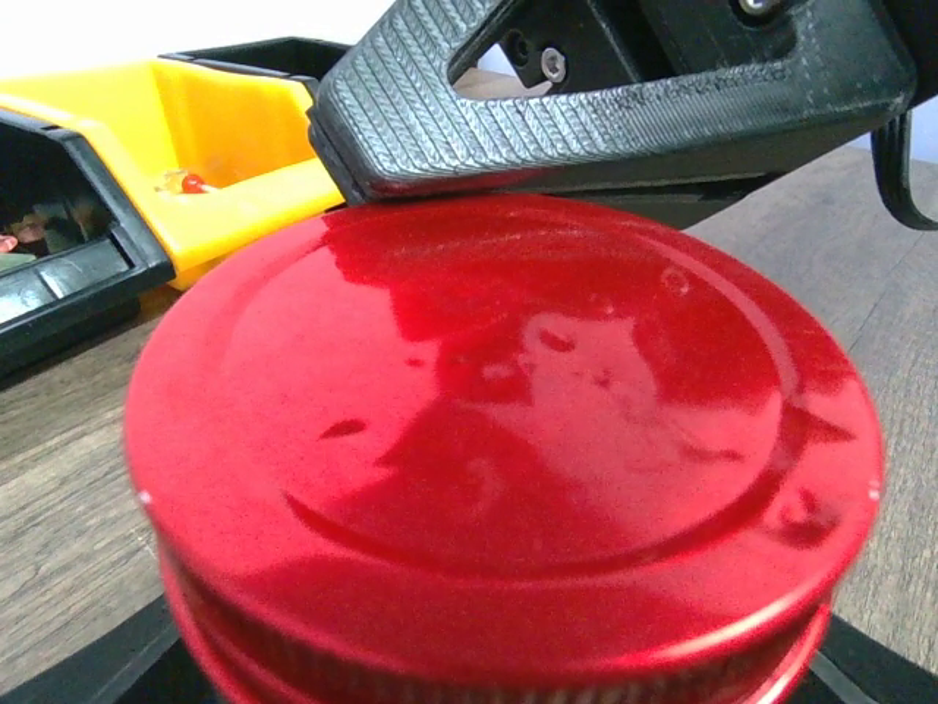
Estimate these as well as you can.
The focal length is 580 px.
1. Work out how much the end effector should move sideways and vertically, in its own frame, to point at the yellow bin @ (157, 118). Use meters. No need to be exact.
It's 0.22 meters to the left and 0.06 meters up.
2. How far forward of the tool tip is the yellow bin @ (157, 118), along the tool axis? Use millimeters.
Roughly 358 millimeters.
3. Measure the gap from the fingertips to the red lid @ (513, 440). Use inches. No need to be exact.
Around 2 inches, I'd say.
